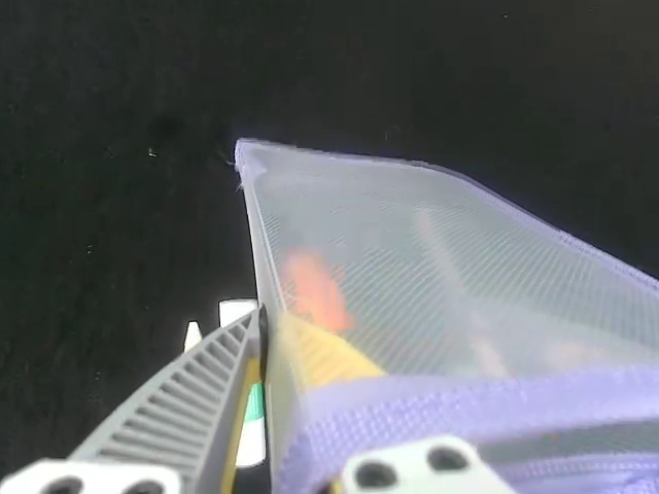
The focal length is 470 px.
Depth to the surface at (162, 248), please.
Estimated at 243 millimeters.
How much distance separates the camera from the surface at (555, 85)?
292 millimeters, roughly.
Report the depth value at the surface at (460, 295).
It's roughly 212 millimeters from the lens.
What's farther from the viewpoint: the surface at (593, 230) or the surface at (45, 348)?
The farther one is the surface at (593, 230).
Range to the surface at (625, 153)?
About 300 millimeters.
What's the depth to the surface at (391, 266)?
Somewhere near 219 millimeters.
